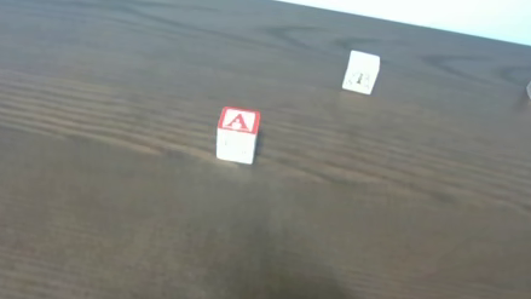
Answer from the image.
the pale block at (362, 73) width estimate (centimetres): 3
the pale block at (362, 73) depth estimate (centimetres): 39
